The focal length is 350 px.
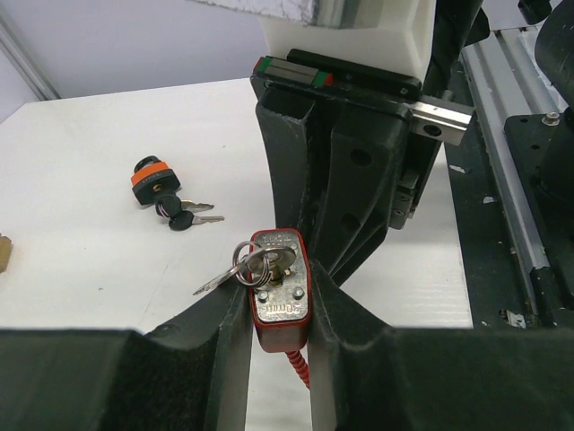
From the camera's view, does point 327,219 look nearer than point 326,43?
No

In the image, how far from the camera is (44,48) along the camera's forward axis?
0.605 metres

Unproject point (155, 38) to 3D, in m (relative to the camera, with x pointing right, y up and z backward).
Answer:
(-0.215, 0.293, -0.556)

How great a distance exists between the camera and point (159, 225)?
340 mm

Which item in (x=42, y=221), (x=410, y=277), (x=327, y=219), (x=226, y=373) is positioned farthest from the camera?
(x=42, y=221)

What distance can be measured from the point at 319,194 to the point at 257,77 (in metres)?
0.051

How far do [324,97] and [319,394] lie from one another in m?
0.090

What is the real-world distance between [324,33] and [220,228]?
233 millimetres

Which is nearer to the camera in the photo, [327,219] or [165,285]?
[327,219]

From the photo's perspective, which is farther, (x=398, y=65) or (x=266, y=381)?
(x=266, y=381)

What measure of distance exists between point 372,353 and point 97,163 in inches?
19.02

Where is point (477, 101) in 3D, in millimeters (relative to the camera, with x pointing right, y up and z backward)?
(207, 130, -378)

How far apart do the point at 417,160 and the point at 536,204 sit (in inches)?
6.74

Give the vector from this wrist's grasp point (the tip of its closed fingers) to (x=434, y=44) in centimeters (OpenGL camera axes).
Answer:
(6.7, 9.5, -0.1)

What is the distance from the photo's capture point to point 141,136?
0.467 meters

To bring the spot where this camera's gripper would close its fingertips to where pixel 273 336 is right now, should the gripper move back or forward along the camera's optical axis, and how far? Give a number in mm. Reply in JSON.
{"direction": "back", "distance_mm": 46}

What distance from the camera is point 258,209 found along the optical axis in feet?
1.075

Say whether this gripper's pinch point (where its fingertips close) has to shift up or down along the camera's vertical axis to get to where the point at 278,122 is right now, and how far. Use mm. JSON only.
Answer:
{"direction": "up", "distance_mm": 53}

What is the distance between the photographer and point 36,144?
515mm

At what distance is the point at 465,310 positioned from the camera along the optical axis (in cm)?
22.7

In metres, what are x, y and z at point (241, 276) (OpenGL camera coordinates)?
(-0.015, -0.018, -0.112)

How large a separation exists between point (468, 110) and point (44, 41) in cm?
73.5

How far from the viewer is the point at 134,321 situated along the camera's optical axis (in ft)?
0.890

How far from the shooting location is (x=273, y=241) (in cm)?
11.5

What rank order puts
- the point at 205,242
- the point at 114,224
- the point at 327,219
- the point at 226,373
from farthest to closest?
1. the point at 114,224
2. the point at 205,242
3. the point at 327,219
4. the point at 226,373

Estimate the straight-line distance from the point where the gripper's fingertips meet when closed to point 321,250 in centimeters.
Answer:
1.9

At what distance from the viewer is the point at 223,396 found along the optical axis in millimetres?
70
